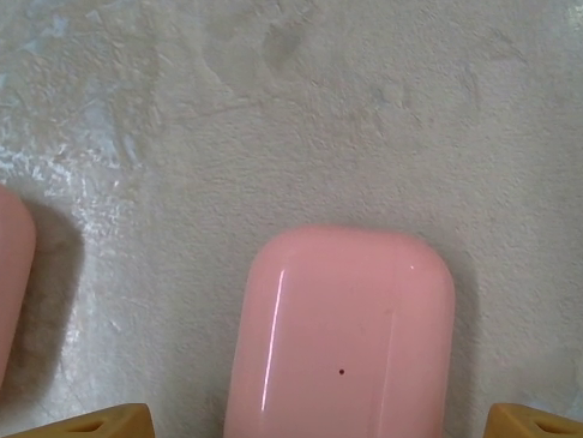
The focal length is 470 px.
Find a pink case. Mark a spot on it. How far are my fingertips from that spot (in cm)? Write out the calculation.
Where the fingertips would meet: pixel (318, 426), depth ≈ 9.4 cm
Pink case: pixel (335, 420), depth ≈ 9.3 cm
Ahead = object depth - fingertip depth = 9.3 - 9.4 = -0.1 cm
Right of the fingertips ≈ 0.3 cm
Down from the fingertips ≈ -0.1 cm
Total distance = sqrt(ahead^2 + right^2 + down^2) = sqrt((-0.1)^2 + 0.3^2 + (-0.1)^2) = 0.3 cm
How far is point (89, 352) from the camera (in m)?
0.114
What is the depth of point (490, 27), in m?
0.123
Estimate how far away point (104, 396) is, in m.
0.112
